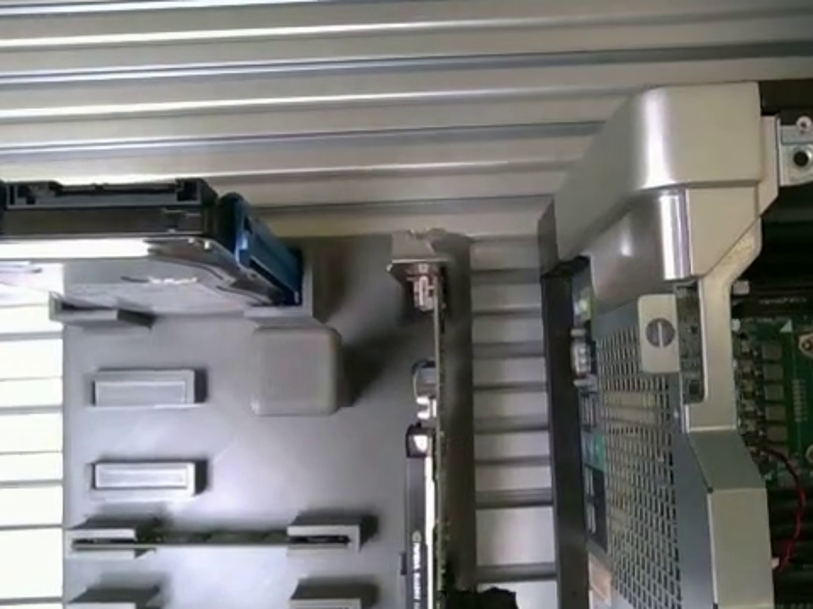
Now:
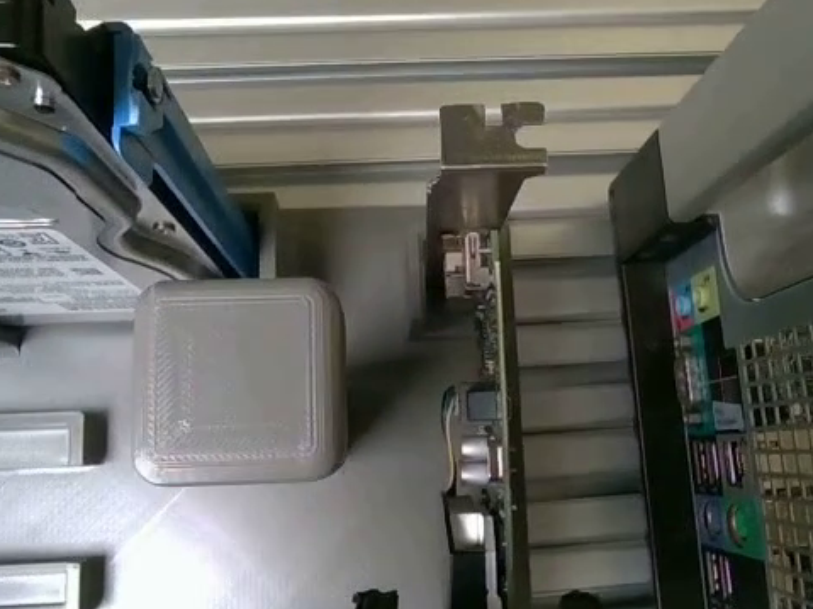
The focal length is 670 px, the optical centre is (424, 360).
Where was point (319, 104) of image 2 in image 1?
[343, 159]
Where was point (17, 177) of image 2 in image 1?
[189, 269]
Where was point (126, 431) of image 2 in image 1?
[219, 383]
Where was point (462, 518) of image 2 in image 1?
[415, 438]
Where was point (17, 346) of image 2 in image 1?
[149, 327]
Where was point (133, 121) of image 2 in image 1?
[244, 246]
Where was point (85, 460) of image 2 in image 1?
[195, 400]
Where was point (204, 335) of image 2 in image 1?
[280, 353]
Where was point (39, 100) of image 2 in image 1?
[207, 247]
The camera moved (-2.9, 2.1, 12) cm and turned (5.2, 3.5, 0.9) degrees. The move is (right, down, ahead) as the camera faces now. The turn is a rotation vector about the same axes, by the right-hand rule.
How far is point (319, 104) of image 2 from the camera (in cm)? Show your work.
Same point in image 1: (343, 159)
Lens distortion: small
With the camera's turn undone = (343, 159) rotated by (-5.2, -3.5, -0.9) degrees = (301, 224)
Shift in y = 224 - 104 = 120 px
Pixels from centre = 224 - 360 = -136 px
Depth = (focal length * move down - pixels from centre * move ahead) / shift = (670 * 2.1 - (-136) * 12) / 120 = (1407 - (-1632)) / 120 = 3039 / 120 = 25.3 cm
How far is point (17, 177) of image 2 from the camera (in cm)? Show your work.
Same point in image 1: (189, 269)
Lens distortion: small
With the camera's turn undone = (189, 269) rotated by (-5.2, -3.5, -0.9) degrees = (143, 333)
Shift in y = 333 - 177 = 156 px
Pixels from centre = 333 - 360 = -27 px
Depth = (focal length * move down - pixels from centre * move ahead) / shift = (670 * 2.1 - (-27) * 12) / 156 = (1407 - (-324)) / 156 = 1731 / 156 = 11.1 cm
